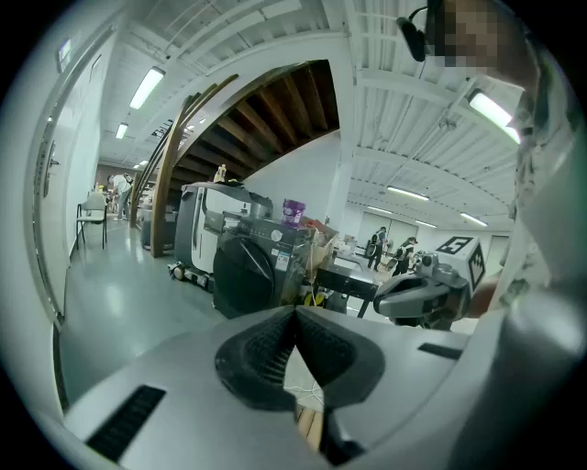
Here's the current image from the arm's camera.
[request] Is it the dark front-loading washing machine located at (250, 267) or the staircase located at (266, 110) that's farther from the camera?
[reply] The staircase
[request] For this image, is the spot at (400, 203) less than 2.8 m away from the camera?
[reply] No
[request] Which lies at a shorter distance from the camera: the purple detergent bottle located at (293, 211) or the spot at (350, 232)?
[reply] The purple detergent bottle located at (293, 211)
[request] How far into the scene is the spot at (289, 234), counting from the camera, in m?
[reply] 0.78 m
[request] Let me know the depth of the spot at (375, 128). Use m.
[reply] 1.77 m
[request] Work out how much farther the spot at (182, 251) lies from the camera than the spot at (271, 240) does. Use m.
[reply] 0.44 m
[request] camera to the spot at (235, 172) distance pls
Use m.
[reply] 2.35 m
